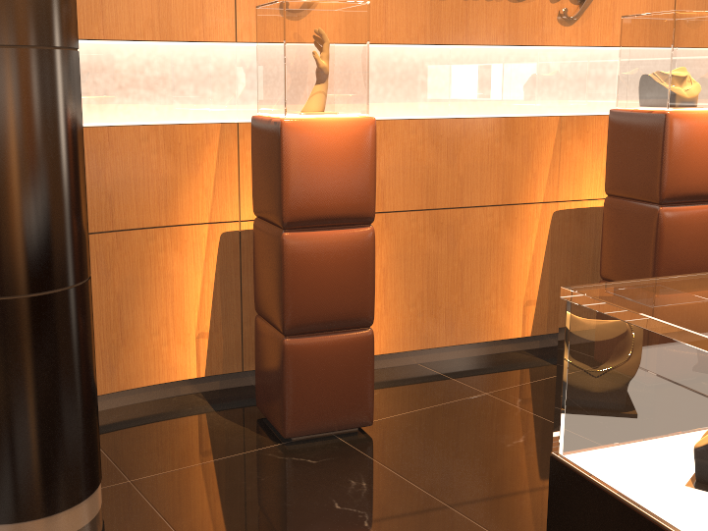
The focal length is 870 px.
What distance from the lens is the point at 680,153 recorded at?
458cm

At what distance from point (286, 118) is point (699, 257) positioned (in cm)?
245

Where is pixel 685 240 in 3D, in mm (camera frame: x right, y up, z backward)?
(1757, 131, -4712)

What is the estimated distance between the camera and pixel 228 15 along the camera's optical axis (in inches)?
171

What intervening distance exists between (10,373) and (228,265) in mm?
1735

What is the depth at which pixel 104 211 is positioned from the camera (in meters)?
4.20

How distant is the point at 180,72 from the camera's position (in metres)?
4.28

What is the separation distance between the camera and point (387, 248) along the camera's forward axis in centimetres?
494

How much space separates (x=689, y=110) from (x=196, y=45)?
2566 mm

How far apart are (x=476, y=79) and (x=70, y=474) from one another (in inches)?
122

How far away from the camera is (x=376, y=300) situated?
16.3 feet

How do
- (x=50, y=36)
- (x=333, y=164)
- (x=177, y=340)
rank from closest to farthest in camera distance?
(x=50, y=36)
(x=333, y=164)
(x=177, y=340)

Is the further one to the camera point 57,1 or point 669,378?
point 57,1

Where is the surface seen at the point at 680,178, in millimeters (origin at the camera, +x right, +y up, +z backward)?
(1700, 456, -4621)

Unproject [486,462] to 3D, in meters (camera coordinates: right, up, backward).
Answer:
(0.58, -0.87, -3.89)

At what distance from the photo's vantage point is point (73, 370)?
10.3ft

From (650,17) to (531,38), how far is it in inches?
26.9

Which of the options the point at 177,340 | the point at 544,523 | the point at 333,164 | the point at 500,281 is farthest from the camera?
the point at 500,281

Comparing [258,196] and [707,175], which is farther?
[707,175]

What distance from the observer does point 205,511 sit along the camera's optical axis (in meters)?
3.40

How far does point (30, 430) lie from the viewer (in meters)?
3.04

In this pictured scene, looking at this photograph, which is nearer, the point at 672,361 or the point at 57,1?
the point at 672,361

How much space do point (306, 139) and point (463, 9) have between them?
1610mm
